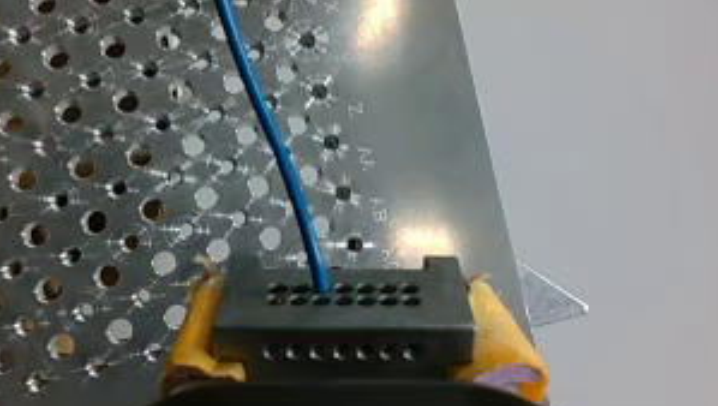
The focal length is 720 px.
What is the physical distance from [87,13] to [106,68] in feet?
0.069

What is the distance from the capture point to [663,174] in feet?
1.065

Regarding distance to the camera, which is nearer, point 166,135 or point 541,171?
point 166,135

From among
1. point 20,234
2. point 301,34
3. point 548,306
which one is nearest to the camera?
point 20,234

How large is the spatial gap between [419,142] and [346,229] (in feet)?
0.145

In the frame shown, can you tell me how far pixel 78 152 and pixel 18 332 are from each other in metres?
0.066

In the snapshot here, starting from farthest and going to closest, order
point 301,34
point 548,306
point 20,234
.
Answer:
point 548,306, point 301,34, point 20,234

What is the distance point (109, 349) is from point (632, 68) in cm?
24.6

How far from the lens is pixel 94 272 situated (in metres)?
0.254

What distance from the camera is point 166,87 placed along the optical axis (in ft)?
0.861

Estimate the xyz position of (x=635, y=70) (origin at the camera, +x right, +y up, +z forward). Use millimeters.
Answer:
(121, 58, 323)

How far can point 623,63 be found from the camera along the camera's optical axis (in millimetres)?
322

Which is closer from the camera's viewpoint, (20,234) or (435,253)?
(20,234)

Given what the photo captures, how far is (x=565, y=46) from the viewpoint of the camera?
316 mm

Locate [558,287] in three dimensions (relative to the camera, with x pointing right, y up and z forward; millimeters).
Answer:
(84, -36, 310)

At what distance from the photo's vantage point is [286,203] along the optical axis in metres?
0.269

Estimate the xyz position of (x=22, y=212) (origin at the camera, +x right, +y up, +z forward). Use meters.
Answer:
(-0.118, -0.003, 0.250)

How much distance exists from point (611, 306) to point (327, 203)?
135 mm

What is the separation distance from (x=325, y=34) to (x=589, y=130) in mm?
124

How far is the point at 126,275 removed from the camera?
25.6 centimetres

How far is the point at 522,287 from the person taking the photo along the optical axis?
30.6 centimetres

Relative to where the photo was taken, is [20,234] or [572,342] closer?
[20,234]

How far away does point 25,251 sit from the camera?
24.9 centimetres
